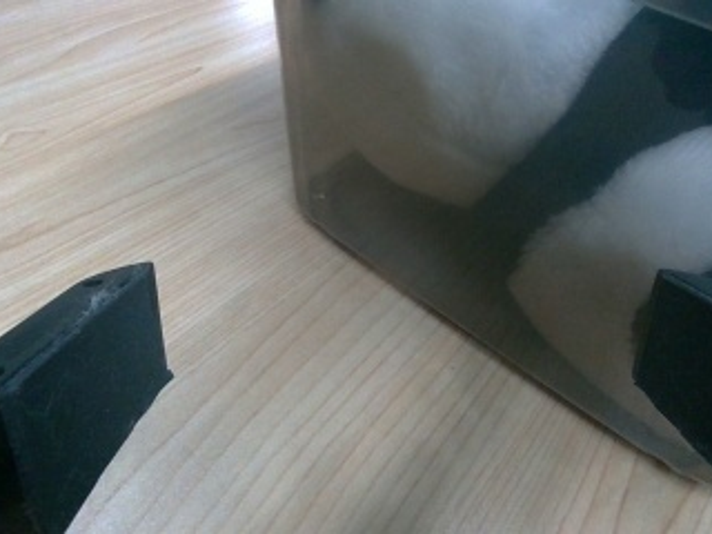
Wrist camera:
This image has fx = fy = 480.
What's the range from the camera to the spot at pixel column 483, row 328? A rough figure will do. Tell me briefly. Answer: It's roughly 17 centimetres from the lens.
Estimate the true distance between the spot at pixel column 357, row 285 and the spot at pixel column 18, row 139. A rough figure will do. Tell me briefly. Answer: Best guess: 17 centimetres.
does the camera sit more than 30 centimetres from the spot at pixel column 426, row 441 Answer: Nope.
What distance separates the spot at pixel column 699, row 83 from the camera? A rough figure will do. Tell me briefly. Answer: That's 10 centimetres.
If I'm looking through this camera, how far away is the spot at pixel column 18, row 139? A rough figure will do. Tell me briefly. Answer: The spot at pixel column 18, row 139 sits about 22 centimetres away.
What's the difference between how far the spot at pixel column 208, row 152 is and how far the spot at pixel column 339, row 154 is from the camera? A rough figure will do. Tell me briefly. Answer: It's 6 centimetres farther away.
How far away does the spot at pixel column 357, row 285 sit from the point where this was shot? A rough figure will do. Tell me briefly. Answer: I'd estimate 19 centimetres.
